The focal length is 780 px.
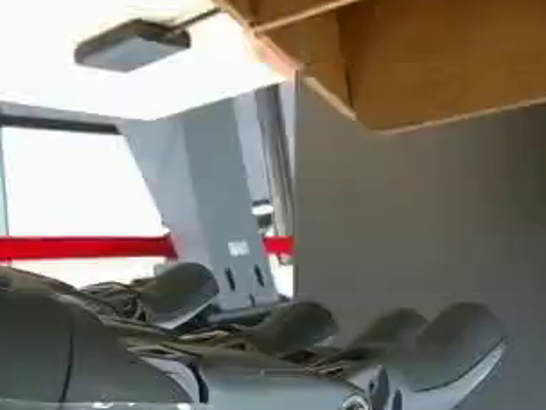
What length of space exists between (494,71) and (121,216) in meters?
3.732

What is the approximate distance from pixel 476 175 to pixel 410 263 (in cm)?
4.4

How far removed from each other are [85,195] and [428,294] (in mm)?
3580

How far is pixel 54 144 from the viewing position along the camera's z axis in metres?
3.693

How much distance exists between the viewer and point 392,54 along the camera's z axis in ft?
0.798

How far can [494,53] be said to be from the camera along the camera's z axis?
224 mm

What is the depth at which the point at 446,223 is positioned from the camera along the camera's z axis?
0.995 ft

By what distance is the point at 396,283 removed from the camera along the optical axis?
312mm

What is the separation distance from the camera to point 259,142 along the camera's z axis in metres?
2.117

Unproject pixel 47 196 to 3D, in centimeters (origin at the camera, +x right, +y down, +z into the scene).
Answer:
(-101.8, -4.3, 360.7)

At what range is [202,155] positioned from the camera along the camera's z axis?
164.8 centimetres

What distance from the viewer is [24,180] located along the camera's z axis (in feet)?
11.595

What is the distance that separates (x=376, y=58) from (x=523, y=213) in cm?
8.8

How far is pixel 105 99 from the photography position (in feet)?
2.361

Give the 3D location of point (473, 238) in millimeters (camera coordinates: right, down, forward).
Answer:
(77, 12, 296)

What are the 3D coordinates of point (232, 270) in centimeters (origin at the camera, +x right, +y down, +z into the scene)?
(-8.0, 13.1, 162.2)
